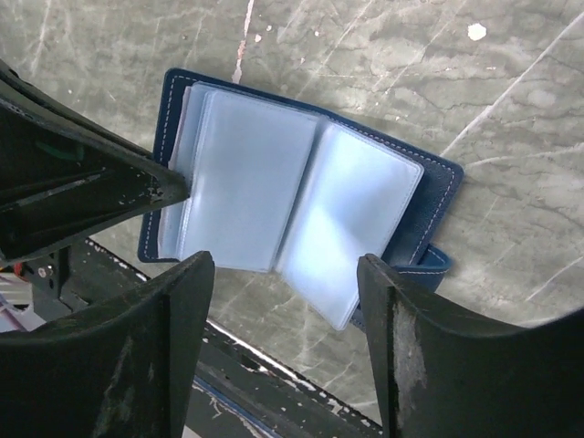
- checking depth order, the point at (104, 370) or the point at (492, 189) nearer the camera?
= point at (104, 370)
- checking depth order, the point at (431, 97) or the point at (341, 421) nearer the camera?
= point at (431, 97)
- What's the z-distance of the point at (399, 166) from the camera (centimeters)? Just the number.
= 15.8
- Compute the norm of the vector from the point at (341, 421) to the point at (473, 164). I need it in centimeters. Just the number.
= 18.4
